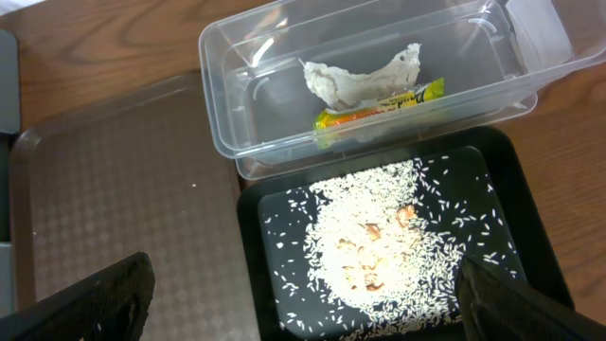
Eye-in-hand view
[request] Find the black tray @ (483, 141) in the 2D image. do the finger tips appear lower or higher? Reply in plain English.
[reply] In the 2D image, the finger tips appear lower than the black tray @ (483, 141).
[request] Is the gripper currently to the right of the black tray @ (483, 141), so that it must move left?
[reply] nope
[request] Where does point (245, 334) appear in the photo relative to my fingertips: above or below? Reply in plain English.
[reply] Point (245, 334) appears below the fingertips in the photo.
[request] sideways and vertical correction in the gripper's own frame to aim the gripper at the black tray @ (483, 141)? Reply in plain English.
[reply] In the gripper frame, pointing the fingers straight at the black tray @ (483, 141) calls for a shift of 0.185 m to the right and 0.032 m down.
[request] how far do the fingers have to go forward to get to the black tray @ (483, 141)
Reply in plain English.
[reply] The approach-axis offset between the TCP and the black tray @ (483, 141) is 0.223 m.
